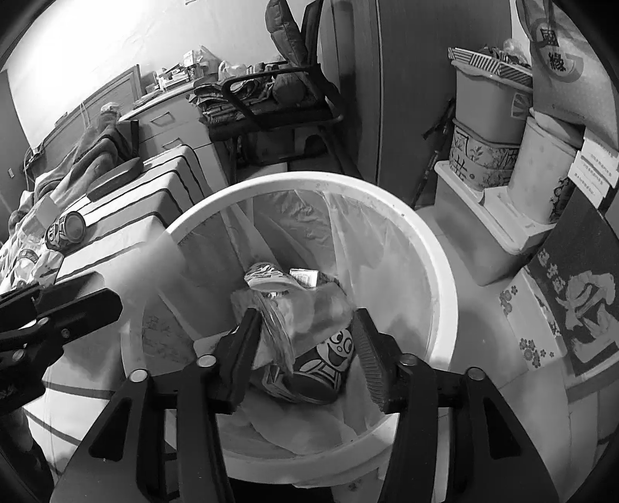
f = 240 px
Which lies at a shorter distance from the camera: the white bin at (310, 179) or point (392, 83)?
Between point (392, 83) and the white bin at (310, 179), the nearer to the camera turns out to be the white bin at (310, 179).
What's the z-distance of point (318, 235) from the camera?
The camera is separated from point (318, 235) by 25.0 cm.
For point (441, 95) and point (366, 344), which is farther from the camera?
Checking point (441, 95) against point (366, 344), the farther from the camera turns out to be point (441, 95).
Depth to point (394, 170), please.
The photo places point (394, 170) at a depth of 72.9 cm.
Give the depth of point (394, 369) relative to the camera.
Point (394, 369) lies at roughly 6.9 cm from the camera.
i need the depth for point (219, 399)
The distance from the camera to point (219, 399) comes out to 6.2 cm.
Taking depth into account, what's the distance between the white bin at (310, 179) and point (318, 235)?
distance from the white bin at (310, 179) to point (318, 235) is roughly 6.4 cm
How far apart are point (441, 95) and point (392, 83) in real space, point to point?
Point (392, 83) lies at a distance from point (441, 95) of about 17.6 cm.
